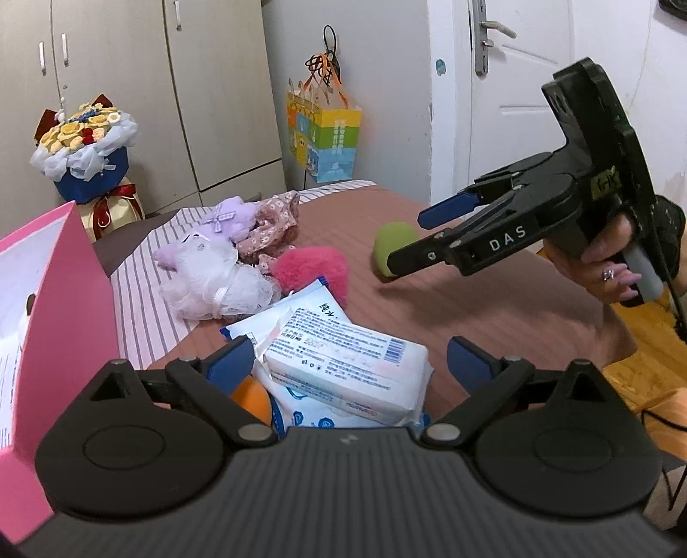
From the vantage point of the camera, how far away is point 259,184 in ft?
3.664

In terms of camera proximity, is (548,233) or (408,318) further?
(408,318)

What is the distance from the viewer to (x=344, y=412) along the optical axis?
151mm

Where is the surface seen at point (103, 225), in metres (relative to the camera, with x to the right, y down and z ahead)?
(-0.561, -0.090, 0.579)

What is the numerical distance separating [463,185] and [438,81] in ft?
0.936

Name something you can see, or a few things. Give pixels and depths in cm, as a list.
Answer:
- orange ball [253,401]: 15.0 cm
- white tissue pack [348,365]: 15.1 cm

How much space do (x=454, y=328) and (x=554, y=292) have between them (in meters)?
0.112

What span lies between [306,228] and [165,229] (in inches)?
7.74

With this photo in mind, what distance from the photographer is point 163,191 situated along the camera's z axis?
861 millimetres

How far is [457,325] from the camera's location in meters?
0.226

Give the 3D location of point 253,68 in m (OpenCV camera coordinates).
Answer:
(-0.316, -0.659, 0.899)

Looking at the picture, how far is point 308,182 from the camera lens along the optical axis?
1160 mm

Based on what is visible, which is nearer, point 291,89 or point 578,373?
point 578,373

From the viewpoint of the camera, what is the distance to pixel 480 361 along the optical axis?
0.102 metres

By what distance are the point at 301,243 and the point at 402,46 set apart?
0.533 m

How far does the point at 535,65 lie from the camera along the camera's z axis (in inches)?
29.82

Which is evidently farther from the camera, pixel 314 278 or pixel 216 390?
pixel 314 278

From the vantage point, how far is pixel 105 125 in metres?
0.489
